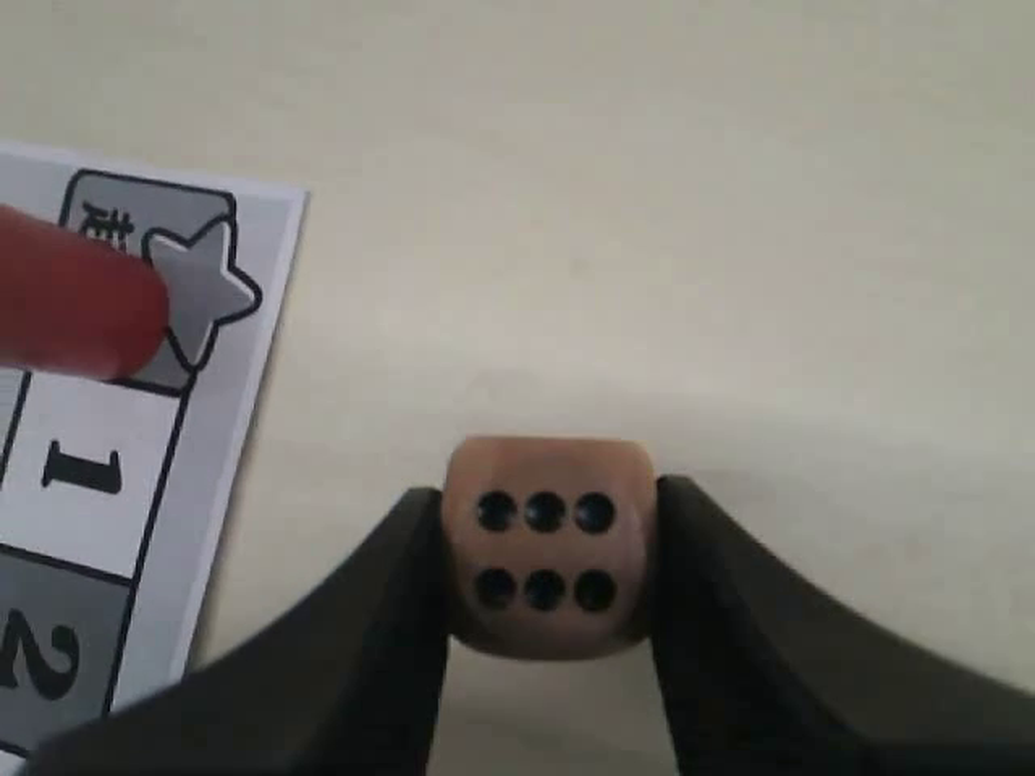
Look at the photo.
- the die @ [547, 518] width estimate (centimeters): 2.7
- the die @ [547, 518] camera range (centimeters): 10.6
